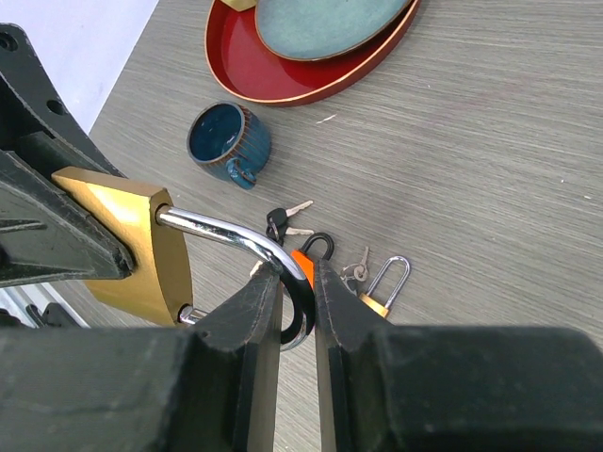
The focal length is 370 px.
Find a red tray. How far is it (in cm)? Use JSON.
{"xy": [256, 75], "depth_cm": 47.6}
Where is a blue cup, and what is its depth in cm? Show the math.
Position in the image: (239, 154)
Opposite edges: (193, 122), (265, 161)
Size in pixels = √((265 - 193)² + (161 - 122)²) = 82 px
Physical size ≈ 9.3 cm
Depth = focal length · physical size / size in pixels = 370 · 9.3 / 82 = 42.0 cm
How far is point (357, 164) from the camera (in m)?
0.39
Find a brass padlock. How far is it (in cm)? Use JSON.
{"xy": [154, 294], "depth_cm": 14.5}
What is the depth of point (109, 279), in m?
0.14
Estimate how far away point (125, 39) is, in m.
0.67
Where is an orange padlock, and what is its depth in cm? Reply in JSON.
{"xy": [327, 239], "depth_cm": 36.7}
